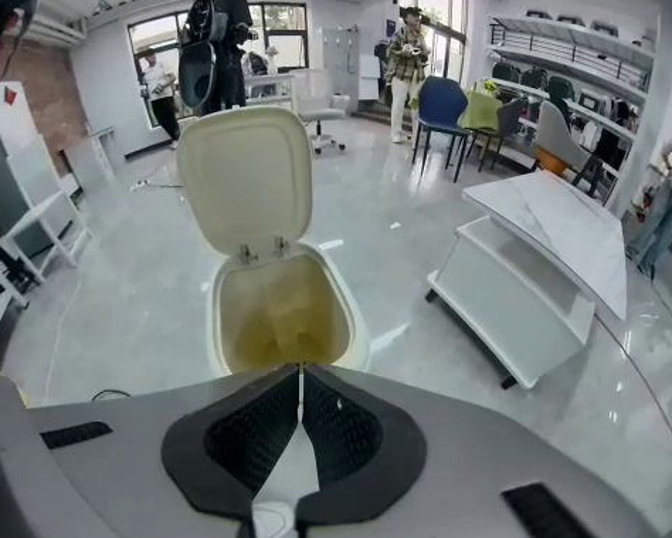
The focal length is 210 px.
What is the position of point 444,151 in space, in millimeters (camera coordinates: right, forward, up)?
(1423, 2446, 1471)

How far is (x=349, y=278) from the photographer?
2.898ft

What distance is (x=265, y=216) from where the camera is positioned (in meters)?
0.32

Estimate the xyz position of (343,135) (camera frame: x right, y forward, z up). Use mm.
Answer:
(153, 2677, 1827)

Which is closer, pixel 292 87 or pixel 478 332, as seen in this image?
pixel 478 332

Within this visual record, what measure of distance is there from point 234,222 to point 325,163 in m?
1.75

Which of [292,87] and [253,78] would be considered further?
[292,87]

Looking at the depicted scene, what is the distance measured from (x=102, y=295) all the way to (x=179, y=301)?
0.50 m

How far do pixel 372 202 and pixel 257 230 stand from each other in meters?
1.13

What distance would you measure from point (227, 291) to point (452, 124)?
2222 millimetres

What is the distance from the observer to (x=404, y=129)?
325.1 cm

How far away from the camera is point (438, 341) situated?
2.312 feet

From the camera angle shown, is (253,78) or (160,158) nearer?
(253,78)

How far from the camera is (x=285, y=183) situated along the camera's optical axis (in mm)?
303

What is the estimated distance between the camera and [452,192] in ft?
5.04

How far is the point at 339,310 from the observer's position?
0.33 meters

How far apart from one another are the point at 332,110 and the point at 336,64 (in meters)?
2.79

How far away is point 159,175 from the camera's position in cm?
178.7

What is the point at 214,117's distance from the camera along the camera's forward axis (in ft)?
0.66

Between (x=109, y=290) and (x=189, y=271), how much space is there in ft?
1.54

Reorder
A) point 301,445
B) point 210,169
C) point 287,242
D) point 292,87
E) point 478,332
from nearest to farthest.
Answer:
point 210,169, point 287,242, point 301,445, point 478,332, point 292,87

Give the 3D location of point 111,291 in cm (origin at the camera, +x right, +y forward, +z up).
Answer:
(-109.6, 71.4, -12.6)

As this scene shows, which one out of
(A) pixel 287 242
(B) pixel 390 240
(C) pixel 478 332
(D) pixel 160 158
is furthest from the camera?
(D) pixel 160 158
